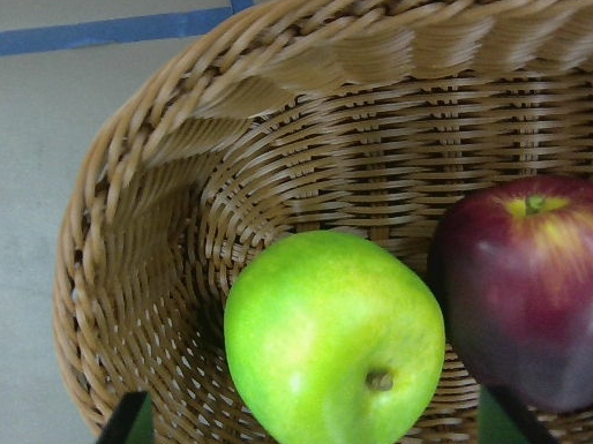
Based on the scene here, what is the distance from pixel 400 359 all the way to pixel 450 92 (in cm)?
11.3

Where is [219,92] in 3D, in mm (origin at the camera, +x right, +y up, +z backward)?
(-25, 41, -170)

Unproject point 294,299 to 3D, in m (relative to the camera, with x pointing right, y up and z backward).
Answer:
(-0.001, -0.027, -0.190)

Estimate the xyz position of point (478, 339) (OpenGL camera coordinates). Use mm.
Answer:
(67, -44, -204)

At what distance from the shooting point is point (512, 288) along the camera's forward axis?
0.627ft

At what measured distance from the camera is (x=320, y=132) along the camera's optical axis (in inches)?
9.18

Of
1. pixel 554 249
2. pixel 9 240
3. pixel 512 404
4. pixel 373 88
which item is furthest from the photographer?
pixel 9 240

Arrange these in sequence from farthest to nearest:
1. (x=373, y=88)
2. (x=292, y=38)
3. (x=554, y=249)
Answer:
(x=373, y=88) > (x=554, y=249) > (x=292, y=38)

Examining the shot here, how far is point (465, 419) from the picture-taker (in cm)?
28.7

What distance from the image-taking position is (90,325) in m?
0.19

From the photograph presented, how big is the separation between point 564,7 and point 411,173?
3.75 inches

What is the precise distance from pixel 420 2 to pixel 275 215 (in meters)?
0.12

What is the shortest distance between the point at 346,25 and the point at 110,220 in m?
0.10

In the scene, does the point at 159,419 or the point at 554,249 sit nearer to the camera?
the point at 554,249

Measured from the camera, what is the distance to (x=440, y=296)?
21.7 centimetres

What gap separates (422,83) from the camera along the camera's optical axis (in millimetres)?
228

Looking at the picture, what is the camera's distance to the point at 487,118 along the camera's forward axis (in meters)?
0.23

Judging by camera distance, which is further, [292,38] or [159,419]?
[159,419]

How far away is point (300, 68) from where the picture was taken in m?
0.19

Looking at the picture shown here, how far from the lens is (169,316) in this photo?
249mm

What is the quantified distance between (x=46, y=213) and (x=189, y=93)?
123 millimetres

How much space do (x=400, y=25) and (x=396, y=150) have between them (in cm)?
8.1

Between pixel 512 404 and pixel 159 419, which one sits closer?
pixel 512 404
